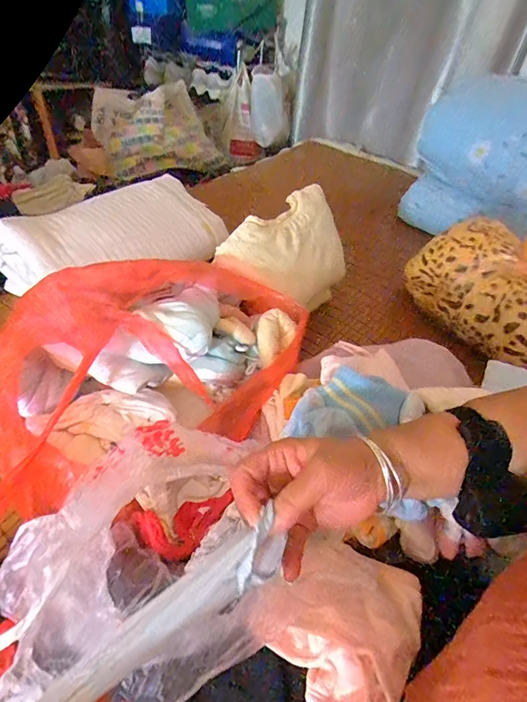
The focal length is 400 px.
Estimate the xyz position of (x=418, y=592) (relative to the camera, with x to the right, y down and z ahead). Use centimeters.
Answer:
(13.9, 21.7, 36.0)

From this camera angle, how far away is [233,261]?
638 millimetres

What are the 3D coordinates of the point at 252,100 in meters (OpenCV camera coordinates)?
(-0.051, -1.152, 1.838)

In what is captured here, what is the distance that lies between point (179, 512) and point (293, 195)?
1.911 ft

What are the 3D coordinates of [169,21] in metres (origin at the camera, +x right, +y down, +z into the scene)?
(-0.450, -1.578, 1.916)

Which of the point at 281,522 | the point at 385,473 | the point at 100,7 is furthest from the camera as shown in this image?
the point at 100,7

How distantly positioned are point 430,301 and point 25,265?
2.518 ft

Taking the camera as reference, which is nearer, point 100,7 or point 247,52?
point 247,52

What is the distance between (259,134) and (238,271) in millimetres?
1528

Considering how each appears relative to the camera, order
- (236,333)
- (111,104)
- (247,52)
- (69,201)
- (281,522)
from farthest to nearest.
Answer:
(247,52) → (111,104) → (69,201) → (236,333) → (281,522)

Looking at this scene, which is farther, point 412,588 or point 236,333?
point 236,333

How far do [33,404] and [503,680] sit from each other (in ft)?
1.714

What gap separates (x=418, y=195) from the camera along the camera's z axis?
1259mm

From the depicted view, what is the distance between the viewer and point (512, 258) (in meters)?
0.739

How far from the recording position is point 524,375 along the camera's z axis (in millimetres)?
562

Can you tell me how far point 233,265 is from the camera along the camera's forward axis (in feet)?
2.110

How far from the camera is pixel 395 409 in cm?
39.0

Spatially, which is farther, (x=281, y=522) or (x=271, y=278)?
(x=271, y=278)

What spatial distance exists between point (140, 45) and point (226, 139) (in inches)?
25.49

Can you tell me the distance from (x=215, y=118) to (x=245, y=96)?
220mm

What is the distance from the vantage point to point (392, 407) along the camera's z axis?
390mm

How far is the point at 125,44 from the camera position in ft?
6.736

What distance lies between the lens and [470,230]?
2.632ft
